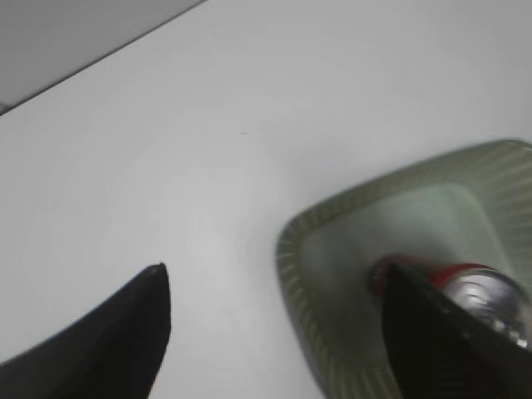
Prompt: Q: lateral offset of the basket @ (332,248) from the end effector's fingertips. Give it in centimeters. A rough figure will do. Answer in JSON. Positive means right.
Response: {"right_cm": 5}

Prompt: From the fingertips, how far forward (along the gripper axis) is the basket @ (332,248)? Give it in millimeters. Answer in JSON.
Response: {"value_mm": 216}

